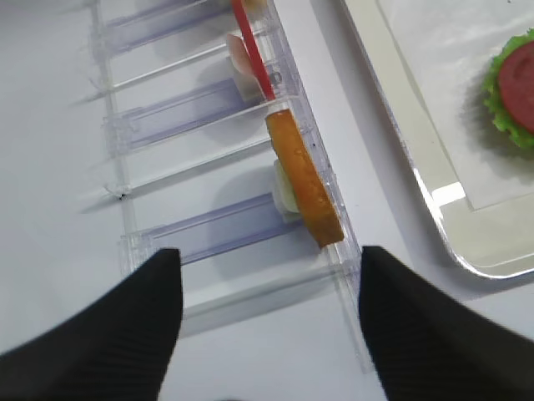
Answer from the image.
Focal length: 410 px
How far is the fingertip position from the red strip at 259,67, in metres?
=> 0.207m
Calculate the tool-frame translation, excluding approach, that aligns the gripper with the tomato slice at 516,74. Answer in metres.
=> 0.176m to the right, 0.034m up
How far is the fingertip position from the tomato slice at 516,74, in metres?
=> 0.264m
